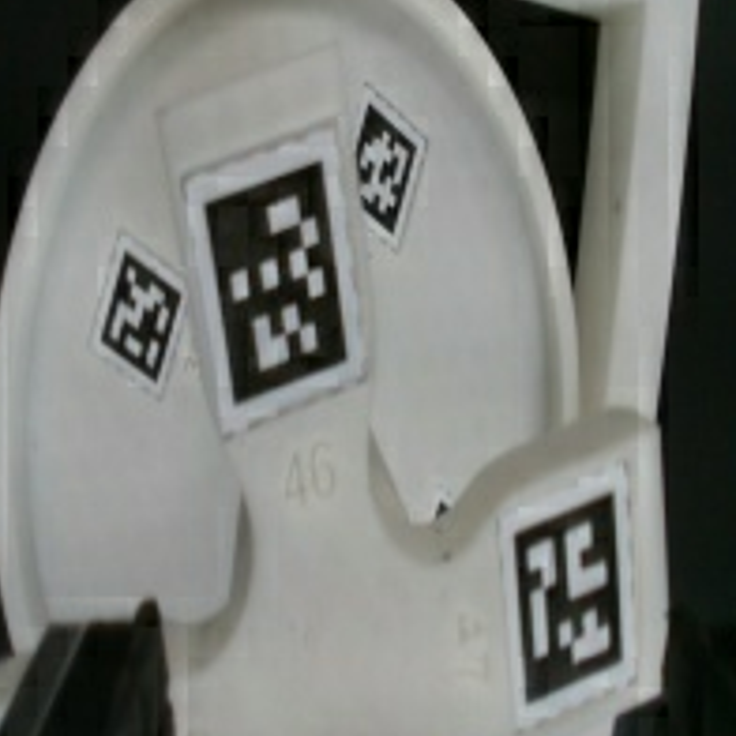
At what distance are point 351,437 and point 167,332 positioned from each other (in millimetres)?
125

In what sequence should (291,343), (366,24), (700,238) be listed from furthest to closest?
(700,238), (366,24), (291,343)

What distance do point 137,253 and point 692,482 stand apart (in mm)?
225

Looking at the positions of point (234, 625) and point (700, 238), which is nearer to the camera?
point (234, 625)

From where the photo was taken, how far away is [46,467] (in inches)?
8.04

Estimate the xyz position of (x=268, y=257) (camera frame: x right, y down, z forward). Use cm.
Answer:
(-1.6, -1.0, 9.8)

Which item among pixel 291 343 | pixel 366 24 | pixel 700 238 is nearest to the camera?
pixel 291 343

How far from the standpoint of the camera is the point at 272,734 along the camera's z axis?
0.351 ft

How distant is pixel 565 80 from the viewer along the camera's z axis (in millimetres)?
225

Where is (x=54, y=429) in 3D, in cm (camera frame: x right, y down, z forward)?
(-10.6, 1.2, 20.4)

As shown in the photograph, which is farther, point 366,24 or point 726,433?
point 726,433

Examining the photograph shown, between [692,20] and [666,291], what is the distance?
52 mm

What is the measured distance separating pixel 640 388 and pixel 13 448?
21.2 centimetres

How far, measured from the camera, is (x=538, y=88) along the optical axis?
0.22 metres

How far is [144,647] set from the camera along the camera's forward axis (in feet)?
0.25

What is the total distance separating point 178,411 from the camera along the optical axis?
211 millimetres

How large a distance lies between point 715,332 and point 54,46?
10.08 inches

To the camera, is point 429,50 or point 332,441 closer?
point 332,441

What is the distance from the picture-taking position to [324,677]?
10.7 cm

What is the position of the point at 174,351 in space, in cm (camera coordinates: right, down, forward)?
(-6.8, -0.3, 20.8)

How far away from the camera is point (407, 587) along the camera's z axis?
10.8 cm

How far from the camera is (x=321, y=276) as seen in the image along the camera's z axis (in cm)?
9.9
